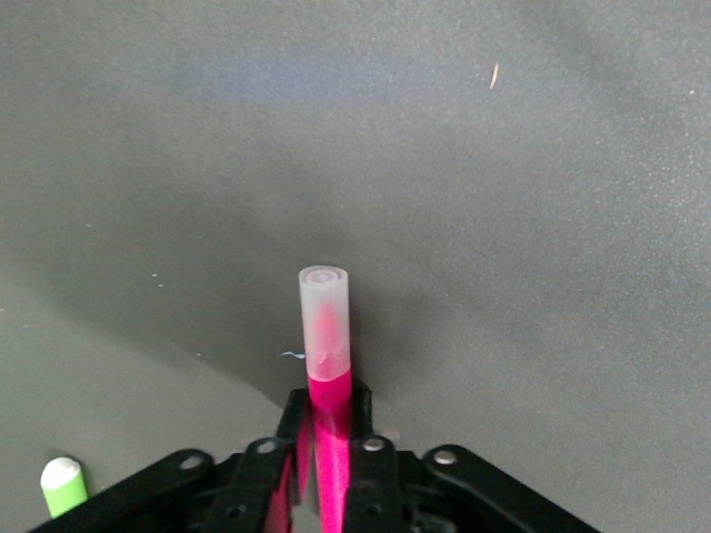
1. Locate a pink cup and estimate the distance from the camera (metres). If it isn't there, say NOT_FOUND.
NOT_FOUND
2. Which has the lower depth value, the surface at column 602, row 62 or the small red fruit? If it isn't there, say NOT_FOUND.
NOT_FOUND
